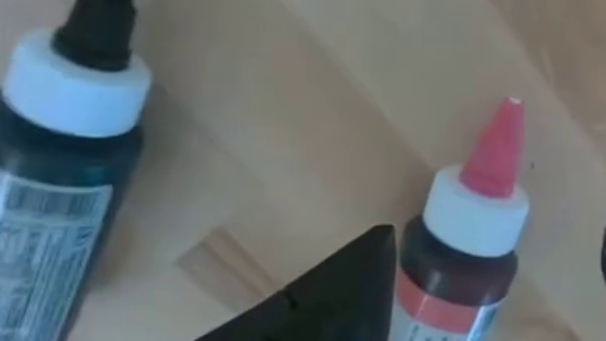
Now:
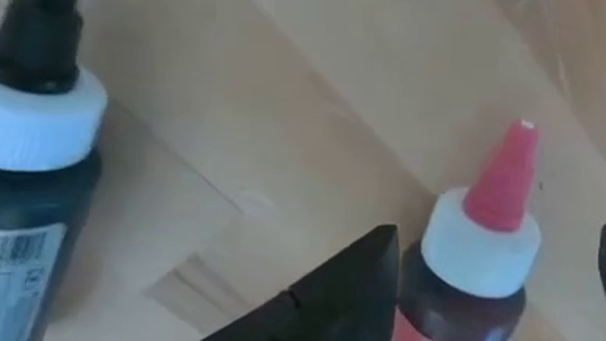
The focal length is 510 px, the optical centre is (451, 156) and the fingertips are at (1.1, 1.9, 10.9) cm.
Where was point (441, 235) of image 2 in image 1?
[440, 205]
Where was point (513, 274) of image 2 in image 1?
[505, 235]
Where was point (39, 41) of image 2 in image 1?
[101, 27]
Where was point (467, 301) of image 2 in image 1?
[464, 260]
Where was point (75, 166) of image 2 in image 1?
[124, 135]
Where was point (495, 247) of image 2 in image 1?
[489, 212]
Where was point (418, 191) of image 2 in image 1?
[418, 166]
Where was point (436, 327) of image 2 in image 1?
[437, 285]
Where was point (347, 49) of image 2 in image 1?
[357, 38]
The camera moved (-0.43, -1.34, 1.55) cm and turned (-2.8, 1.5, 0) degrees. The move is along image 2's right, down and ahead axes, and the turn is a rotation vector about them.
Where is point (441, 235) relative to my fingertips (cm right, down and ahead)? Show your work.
In image 1: (440, 205)
Lens distortion: small
Corrected for the turn = (440, 205) rotated by (2.8, -1.5, 0) degrees = (427, 180)
Parallax in y = 180 - 235 = -55 px
Pixels from centre = 180 - 156 = 24 px
Depth = (focal length * move down - pixels from centre * move ahead) / parallax = (510 * (-1.34) - 24 * 1.55) / (-55) = (-683.4 - 37.2) / (-55) = -720.6 / (-55) = 13.1 cm
Right of the camera = (x - centre x) * depth / focal length = (441 - 451) * 13.1 / 510 = -0.3 cm
Down from the camera = (y - centre y) * depth / focal length = (235 - 156) * 13.1 / 510 = 2.0 cm
Offset = (right, down, depth) - fingertips = (-0.3, 2.0, 13.1) - (1.1, 1.9, 10.9) = (-1.4, 0.1, 2.2) cm
Between the fingers? no
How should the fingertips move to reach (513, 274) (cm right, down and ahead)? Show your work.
In image 1: (505, 235)
Lens distortion: small
Corrected for the turn = (505, 235) rotated by (2.8, -1.5, 0) degrees = (491, 209)
Parallax in y = 209 - 274 = -65 px
Pixels from centre = 209 - 156 = 53 px
Depth = (focal length * move down - pixels from centre * move ahead) / parallax = (510 * (-1.34) - 53 * 1.55) / (-65) = (-683.4 - 82.15) / (-65) = -765.55 / (-65) = 11.8 cm
Right of the camera = (x - centre x) * depth / focal length = (513 - 451) * 11.8 / 510 = 1.4 cm
Down from the camera = (y - centre y) * depth / focal length = (274 - 156) * 11.8 / 510 = 2.7 cm
Offset = (right, down, depth) - fingertips = (1.4, 2.7, 11.8) - (1.1, 1.9, 10.9) = (0.3, 0.8, 0.9) cm
Between the fingers? maybe
